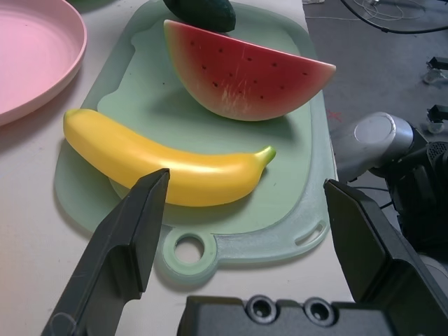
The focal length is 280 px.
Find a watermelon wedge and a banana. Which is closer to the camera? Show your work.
Watermelon wedge: at (245, 77), depth ≈ 21.3 cm
Banana: at (189, 168), depth ≈ 17.5 cm
Compare the depths: 17.5 < 21.3
Closer to the camera: banana
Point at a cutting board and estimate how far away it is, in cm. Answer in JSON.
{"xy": [162, 133], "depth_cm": 22.7}
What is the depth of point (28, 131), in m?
0.214
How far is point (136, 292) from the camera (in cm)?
9.0
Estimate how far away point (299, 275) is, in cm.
17.8
